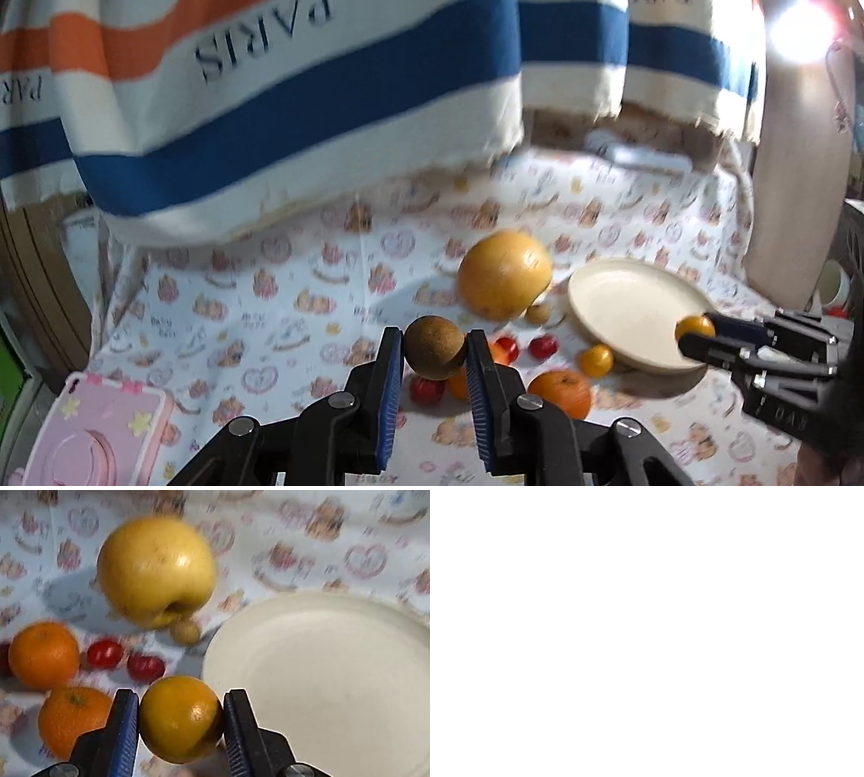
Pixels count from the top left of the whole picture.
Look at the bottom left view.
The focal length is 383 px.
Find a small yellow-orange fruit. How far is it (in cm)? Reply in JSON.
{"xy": [181, 727], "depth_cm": 11.0}
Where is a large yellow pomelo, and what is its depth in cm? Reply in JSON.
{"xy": [157, 571], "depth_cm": 26.1}
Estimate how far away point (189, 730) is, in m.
0.110
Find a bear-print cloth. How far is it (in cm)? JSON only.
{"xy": [306, 530], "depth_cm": 29.8}
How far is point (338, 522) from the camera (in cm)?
28.3
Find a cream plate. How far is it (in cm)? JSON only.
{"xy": [355, 693], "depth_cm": 23.6}
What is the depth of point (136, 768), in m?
0.205
